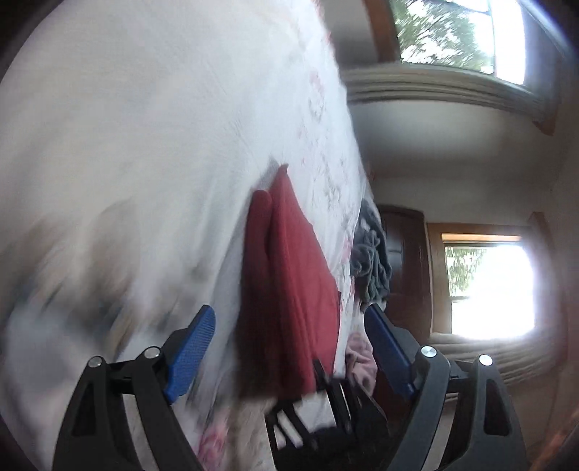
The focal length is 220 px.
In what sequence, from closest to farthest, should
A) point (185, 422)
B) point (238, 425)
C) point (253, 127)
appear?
point (185, 422), point (238, 425), point (253, 127)

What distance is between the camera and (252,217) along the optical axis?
0.211 meters

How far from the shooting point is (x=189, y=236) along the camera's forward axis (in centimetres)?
12.9

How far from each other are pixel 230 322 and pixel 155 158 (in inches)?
5.16

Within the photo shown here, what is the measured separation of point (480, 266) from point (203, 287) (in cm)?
231.1

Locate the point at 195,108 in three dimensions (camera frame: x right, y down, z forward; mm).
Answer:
(-67, -99, 126)

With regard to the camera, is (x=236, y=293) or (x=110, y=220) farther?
(x=236, y=293)

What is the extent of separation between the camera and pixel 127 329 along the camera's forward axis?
8.0 cm

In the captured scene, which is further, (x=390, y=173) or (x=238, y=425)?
(x=390, y=173)

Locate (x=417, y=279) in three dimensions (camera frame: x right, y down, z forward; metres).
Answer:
(0.988, 0.250, 1.505)

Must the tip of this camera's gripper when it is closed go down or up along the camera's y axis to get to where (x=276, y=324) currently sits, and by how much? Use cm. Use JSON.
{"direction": "down", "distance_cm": 3.8}

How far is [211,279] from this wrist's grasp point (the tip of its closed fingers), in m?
0.058

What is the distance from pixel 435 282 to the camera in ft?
4.962

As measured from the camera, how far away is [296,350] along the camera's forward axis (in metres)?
0.190

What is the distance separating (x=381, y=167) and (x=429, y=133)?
2.130 ft

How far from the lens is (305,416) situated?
366mm

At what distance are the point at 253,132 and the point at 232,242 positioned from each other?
0.127 metres

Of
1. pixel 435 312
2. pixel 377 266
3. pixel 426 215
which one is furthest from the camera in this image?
pixel 426 215

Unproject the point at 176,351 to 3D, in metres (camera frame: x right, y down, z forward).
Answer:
(-0.045, 0.041, 0.073)

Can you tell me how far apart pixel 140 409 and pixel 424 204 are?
2.314m

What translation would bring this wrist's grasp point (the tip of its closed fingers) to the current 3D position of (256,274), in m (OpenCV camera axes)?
(-0.031, -0.009, 0.073)

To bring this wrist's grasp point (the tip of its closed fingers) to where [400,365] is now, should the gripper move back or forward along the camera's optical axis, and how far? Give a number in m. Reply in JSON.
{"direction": "back", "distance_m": 0.060}

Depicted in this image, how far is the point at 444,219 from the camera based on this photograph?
1718 mm

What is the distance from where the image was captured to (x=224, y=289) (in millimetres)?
161

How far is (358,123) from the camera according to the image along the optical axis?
1.581 meters

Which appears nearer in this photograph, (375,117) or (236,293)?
(236,293)

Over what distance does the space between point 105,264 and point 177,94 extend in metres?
0.113
